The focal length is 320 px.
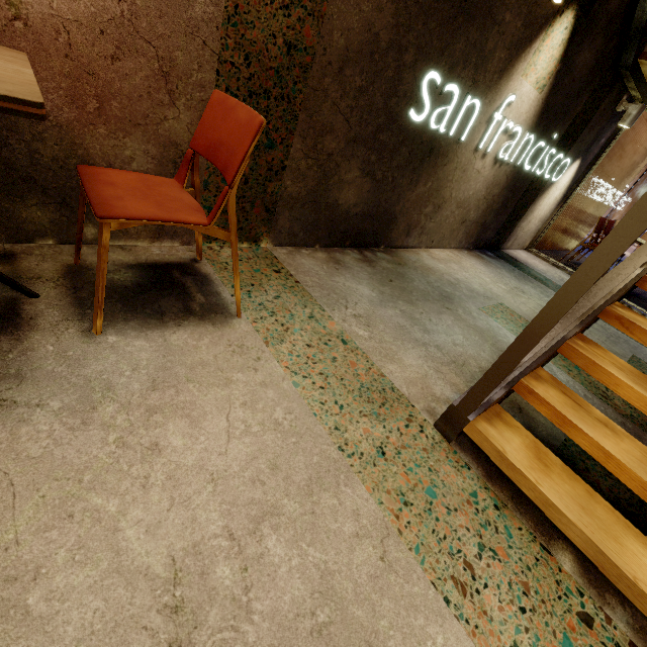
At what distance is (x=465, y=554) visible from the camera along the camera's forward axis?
105 centimetres

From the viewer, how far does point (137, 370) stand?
1.18 meters

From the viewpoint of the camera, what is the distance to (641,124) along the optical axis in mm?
4875

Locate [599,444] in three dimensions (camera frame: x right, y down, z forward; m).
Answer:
(1.03, 0.45, 1.21)

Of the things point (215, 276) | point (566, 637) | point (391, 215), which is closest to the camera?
point (566, 637)

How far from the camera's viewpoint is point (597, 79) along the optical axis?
11.1 ft

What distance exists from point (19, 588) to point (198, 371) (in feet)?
2.33

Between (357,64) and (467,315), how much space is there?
184 centimetres

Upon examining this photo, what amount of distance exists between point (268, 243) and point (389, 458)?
1656 mm

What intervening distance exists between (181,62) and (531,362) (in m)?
2.00

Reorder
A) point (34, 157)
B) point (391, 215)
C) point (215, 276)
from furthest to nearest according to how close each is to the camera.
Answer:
point (391, 215) > point (215, 276) > point (34, 157)

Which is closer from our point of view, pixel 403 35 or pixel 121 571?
pixel 121 571

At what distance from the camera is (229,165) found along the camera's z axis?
1.25 m

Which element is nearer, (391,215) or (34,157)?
(34,157)

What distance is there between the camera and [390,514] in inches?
42.1

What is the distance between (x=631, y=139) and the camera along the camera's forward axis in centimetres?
501

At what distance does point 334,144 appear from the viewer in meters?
2.10

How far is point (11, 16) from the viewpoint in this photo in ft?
3.57

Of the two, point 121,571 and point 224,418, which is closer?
point 121,571

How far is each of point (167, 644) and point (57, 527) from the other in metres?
0.37

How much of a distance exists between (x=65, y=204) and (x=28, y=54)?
0.55 metres

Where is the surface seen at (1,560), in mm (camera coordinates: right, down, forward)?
(-696, 513, 700)

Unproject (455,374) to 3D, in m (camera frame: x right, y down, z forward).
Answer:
(0.75, 0.29, 1.84)
